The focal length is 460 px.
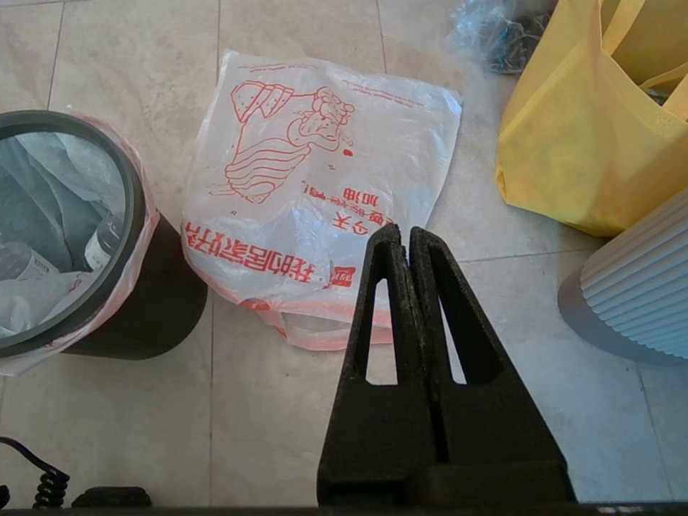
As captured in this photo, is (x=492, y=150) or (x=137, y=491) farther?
(x=492, y=150)

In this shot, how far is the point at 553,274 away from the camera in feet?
2.121

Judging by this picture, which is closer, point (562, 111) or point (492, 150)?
point (562, 111)

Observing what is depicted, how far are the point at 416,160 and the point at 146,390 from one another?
19.42 inches

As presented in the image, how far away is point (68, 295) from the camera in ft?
1.433

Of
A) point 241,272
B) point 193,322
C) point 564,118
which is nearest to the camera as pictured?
point 564,118

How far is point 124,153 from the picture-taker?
0.480 m

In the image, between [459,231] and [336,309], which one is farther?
[459,231]

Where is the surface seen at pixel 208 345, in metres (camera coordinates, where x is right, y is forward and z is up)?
(-0.186, 0.647, -0.122)

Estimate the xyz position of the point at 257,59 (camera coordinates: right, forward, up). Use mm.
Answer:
(-140, 760, 323)

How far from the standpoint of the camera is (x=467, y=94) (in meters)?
0.742

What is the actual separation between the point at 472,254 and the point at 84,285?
1.589 feet

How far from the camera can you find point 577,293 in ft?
1.589

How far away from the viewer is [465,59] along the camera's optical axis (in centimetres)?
75.8

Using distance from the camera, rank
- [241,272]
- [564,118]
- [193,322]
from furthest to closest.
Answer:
1. [193,322]
2. [241,272]
3. [564,118]

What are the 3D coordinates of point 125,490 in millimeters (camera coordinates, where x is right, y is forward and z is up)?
(-262, 564, -280)

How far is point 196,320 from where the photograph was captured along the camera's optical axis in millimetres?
659

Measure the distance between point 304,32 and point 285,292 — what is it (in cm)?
48.6

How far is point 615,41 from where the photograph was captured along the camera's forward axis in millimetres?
444

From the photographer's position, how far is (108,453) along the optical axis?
608 mm

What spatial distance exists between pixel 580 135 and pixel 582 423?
376 millimetres

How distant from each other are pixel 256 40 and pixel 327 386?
1.934 ft

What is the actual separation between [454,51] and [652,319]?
56.2 centimetres
